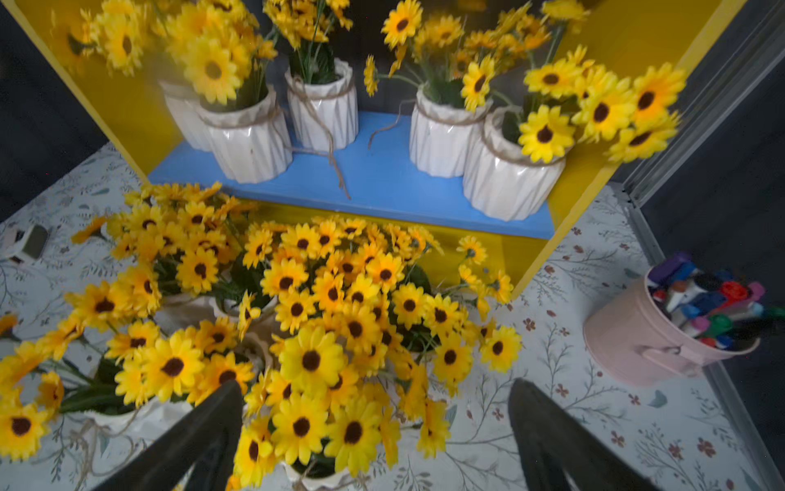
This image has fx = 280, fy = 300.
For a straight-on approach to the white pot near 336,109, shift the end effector 58 millimeters to the left and 71 millimeters up.
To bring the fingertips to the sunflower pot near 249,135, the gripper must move 146 millimeters to the left, 49 millimeters up and 253 millimeters forward.
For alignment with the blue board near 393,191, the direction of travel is right.
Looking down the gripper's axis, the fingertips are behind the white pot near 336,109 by 311 millimeters.
